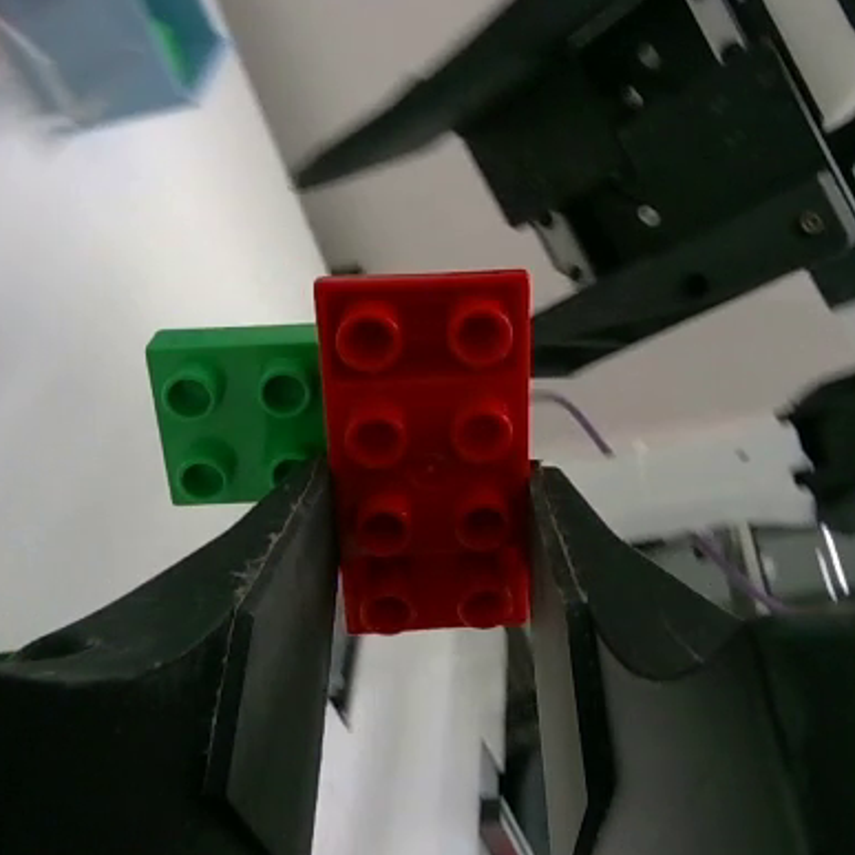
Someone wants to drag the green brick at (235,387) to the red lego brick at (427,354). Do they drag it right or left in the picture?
Right

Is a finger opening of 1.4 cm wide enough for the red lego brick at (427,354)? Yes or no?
No

